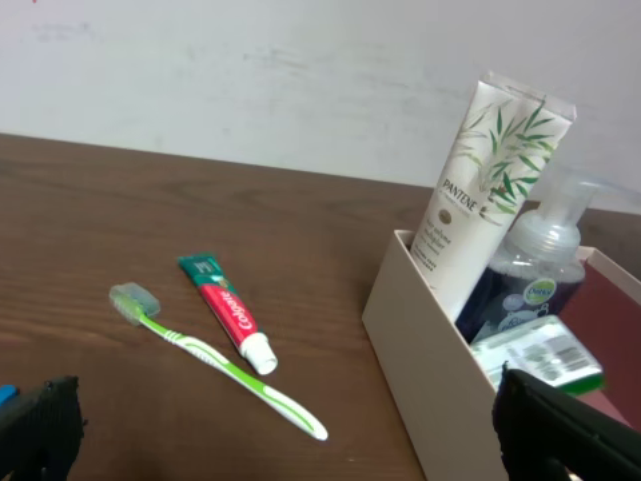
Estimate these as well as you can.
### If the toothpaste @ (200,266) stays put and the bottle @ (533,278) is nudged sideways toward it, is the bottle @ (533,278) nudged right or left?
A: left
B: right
A: left

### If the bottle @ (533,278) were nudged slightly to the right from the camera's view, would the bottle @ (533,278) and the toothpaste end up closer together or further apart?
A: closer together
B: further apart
B: further apart

